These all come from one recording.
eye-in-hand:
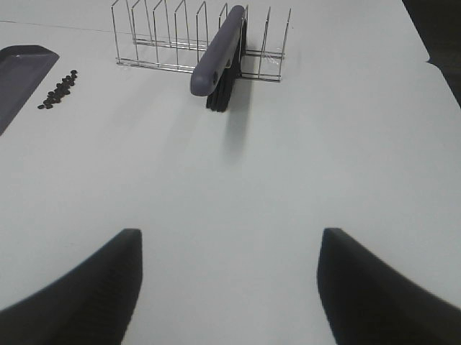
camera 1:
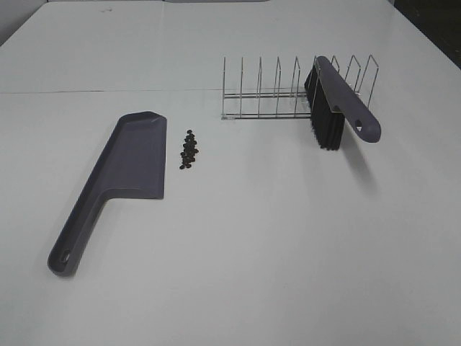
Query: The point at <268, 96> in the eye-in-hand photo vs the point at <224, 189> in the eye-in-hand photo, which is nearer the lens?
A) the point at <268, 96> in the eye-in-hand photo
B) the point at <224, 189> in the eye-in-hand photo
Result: B
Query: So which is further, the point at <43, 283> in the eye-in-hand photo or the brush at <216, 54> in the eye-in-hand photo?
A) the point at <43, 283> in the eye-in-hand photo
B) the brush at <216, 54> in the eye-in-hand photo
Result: B
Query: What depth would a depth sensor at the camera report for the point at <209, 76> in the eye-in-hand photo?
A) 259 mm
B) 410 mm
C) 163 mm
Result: B
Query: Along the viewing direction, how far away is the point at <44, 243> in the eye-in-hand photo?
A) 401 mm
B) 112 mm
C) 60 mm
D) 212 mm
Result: A
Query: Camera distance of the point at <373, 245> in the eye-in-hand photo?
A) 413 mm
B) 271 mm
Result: A
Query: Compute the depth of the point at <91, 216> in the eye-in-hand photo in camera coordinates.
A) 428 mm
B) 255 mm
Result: A
